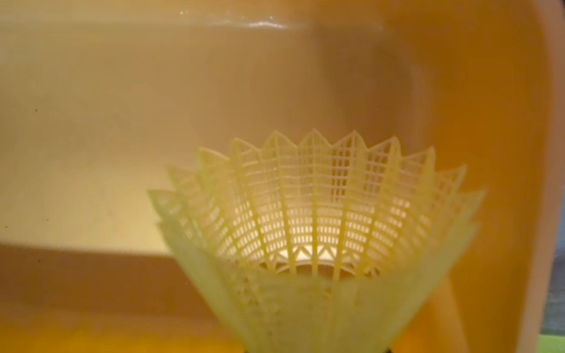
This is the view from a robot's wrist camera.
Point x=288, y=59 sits 12.9 cm from the camera.
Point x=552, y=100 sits 6.5 cm from the camera.
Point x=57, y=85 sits 14.6 cm from the camera.
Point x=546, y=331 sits 13.8 cm from the camera.
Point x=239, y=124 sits 13.7 cm from the camera.
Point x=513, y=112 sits 7.8 cm from the camera.
